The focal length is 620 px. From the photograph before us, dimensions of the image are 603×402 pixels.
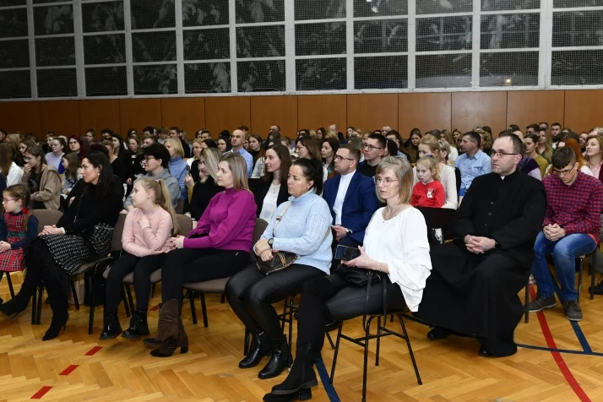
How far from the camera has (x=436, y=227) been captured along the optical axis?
5075 mm

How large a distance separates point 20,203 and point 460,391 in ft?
12.6

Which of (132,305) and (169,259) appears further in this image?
(132,305)

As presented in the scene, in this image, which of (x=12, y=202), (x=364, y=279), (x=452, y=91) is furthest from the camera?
(x=452, y=91)

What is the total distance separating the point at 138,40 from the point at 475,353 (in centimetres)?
1495

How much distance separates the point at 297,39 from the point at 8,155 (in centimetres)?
989

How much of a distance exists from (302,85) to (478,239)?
488 inches

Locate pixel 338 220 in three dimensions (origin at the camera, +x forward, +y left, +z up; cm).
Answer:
(498, -30, -16)

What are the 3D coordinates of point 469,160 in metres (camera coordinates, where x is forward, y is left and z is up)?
(7.10, -1.96, 0.48)

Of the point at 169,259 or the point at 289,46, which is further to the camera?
the point at 289,46

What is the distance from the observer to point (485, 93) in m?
14.9

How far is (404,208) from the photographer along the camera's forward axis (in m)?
3.78

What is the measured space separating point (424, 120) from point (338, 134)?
304cm

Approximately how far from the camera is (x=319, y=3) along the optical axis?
15582mm

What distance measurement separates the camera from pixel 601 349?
425 cm

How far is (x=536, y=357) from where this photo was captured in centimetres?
414

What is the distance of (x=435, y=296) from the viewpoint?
14.0 ft

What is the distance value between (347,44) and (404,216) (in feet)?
41.0

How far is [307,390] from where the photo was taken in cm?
362

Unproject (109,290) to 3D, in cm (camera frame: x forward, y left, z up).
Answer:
(464, 143, -67)

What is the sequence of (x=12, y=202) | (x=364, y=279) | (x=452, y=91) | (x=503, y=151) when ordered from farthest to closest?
(x=452, y=91), (x=12, y=202), (x=503, y=151), (x=364, y=279)

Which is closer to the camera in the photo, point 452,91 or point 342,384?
point 342,384

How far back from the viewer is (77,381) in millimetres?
3967
